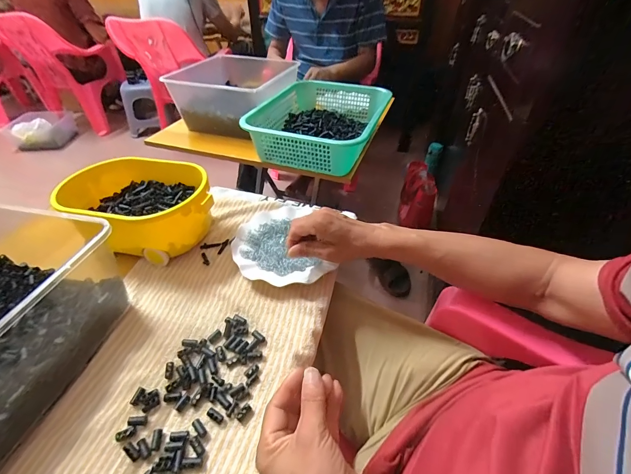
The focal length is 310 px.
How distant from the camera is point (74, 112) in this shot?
2.224 m

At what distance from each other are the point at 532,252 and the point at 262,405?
380 millimetres

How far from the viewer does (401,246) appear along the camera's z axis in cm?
42.3

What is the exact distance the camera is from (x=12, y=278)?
17.14 inches

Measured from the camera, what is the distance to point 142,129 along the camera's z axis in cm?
203.5

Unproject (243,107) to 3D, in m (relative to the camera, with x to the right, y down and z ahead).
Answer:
(-0.230, -0.411, 0.994)

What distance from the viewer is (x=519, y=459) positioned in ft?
0.764

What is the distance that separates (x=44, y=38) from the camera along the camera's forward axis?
1669 millimetres

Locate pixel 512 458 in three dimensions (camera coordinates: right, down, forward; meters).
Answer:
(0.148, 0.166, 0.235)

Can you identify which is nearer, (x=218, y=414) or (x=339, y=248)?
(x=218, y=414)

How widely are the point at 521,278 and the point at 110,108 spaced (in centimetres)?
241.3

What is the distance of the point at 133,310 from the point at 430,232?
433 millimetres

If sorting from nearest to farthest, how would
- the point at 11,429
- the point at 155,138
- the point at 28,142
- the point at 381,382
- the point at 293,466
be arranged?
the point at 293,466 → the point at 11,429 → the point at 381,382 → the point at 155,138 → the point at 28,142

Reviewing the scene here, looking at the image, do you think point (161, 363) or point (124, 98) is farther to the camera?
point (124, 98)

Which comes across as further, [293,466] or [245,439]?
[245,439]

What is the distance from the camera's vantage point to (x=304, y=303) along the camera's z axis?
1.469 feet

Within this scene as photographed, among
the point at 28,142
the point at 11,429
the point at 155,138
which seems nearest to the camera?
the point at 11,429

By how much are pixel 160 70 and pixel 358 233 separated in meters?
1.630

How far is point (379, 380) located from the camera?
435 millimetres

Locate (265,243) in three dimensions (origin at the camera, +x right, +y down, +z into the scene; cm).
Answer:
(-8.5, 1.1, 52.9)

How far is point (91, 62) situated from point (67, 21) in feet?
0.668

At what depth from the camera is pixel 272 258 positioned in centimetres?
50.4

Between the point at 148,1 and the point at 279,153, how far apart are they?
4.746 feet
